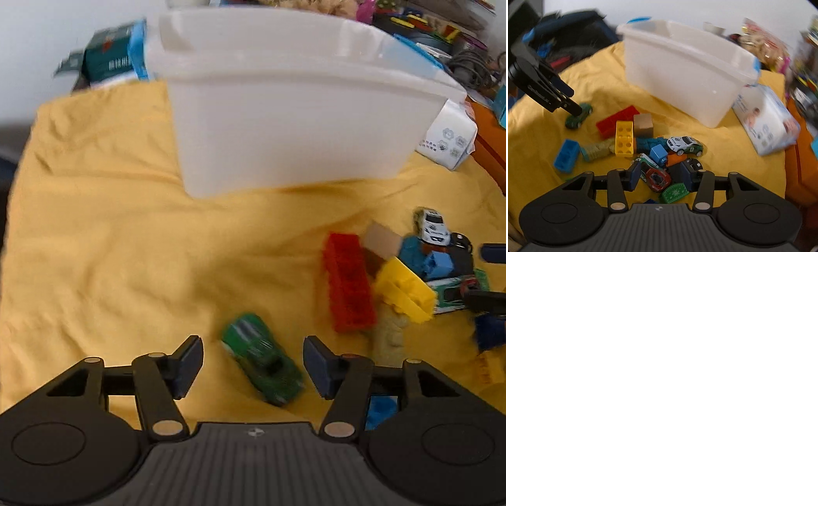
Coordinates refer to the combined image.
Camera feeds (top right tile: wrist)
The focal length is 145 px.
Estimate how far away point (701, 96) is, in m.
0.24
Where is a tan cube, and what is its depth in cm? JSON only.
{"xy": [643, 125], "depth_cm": 21.7}
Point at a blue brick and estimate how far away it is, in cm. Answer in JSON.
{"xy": [566, 156], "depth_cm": 17.3}
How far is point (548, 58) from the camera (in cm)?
62.4
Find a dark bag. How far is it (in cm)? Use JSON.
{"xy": [572, 43], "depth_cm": 70.6}
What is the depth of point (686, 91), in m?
0.25
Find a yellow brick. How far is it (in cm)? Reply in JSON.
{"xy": [624, 138], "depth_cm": 19.5}
